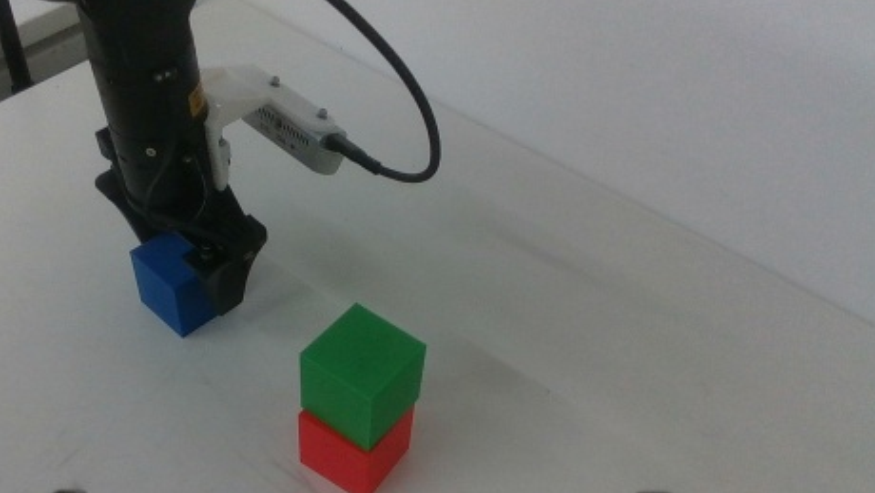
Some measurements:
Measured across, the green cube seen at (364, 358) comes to 6.6 cm.
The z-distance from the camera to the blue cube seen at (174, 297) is 57.5 cm.
